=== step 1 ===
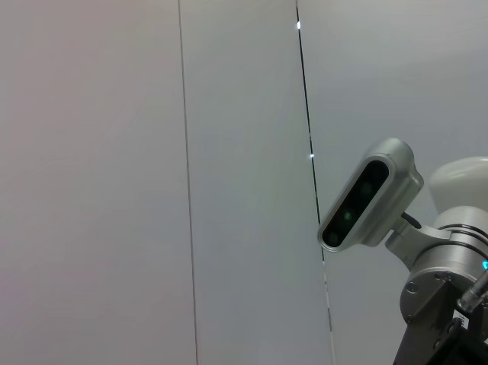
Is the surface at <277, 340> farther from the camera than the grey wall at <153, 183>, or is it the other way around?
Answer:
The surface at <277, 340>
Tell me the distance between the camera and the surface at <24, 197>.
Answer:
Roughly 414 millimetres
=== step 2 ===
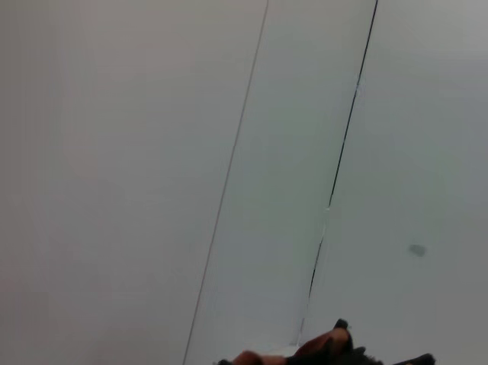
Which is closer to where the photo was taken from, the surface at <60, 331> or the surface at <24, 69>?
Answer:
The surface at <24, 69>
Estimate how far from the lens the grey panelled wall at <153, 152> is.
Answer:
Roughly 543 millimetres
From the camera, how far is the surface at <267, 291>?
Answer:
Roughly 834 millimetres
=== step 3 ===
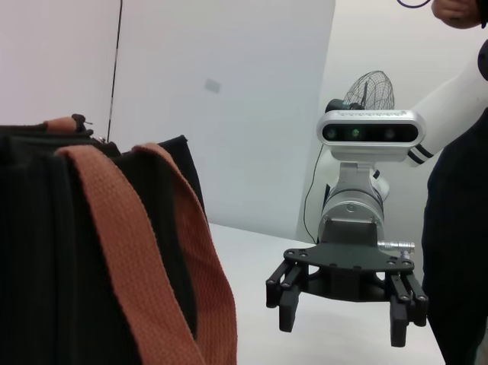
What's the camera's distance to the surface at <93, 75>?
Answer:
Roughly 813 millimetres
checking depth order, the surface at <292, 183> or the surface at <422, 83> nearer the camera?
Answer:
The surface at <292, 183>
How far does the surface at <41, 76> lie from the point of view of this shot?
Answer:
Roughly 680 millimetres
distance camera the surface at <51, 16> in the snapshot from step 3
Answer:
Roughly 679 millimetres
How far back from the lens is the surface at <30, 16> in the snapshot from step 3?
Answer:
Roughly 633 millimetres
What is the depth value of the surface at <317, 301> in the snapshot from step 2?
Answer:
Roughly 979 millimetres
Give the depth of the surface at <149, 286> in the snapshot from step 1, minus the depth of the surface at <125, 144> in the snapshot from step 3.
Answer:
-386 millimetres
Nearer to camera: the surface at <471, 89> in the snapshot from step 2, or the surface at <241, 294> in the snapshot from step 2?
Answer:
The surface at <241, 294> in the snapshot from step 2
